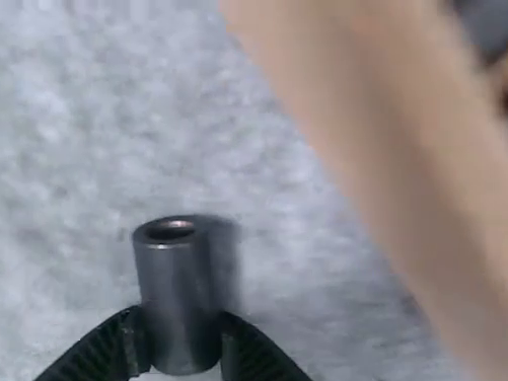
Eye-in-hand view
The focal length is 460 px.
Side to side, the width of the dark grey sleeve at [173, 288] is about two centimetres.
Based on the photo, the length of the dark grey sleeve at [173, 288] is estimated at four centimetres.
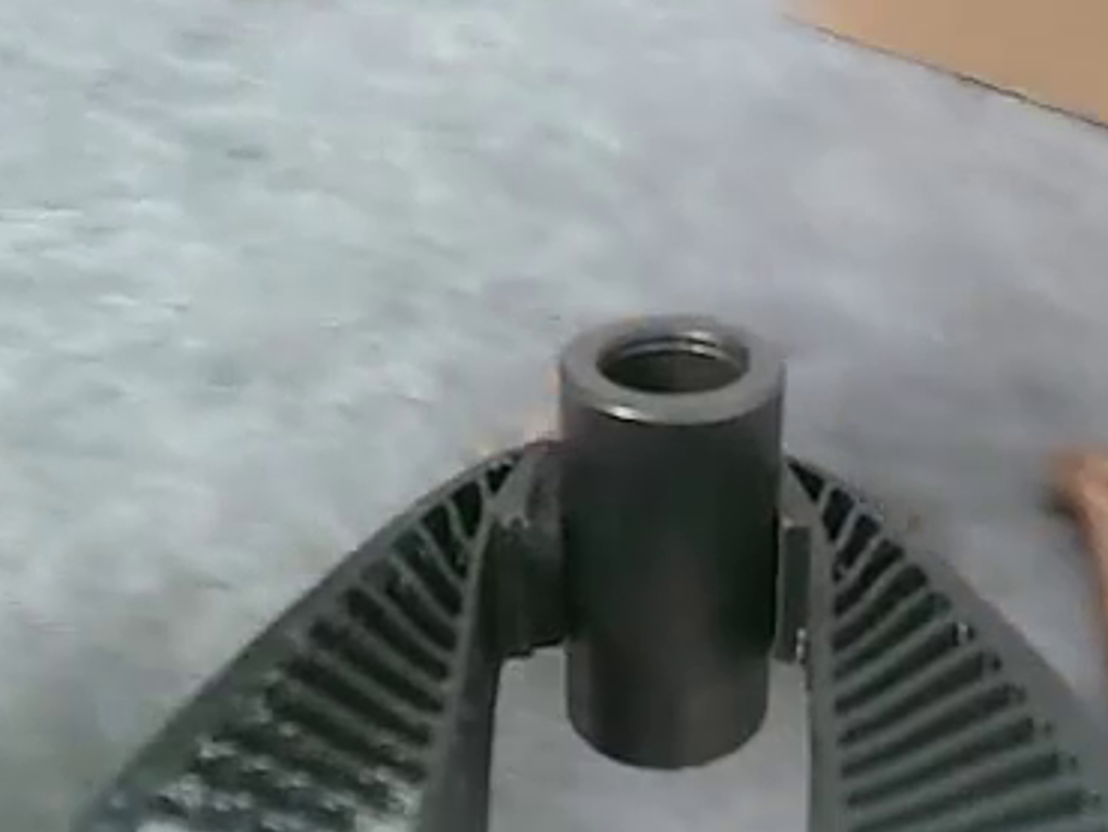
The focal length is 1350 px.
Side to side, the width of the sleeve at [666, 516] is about two centimetres.
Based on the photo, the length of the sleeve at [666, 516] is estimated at four centimetres.
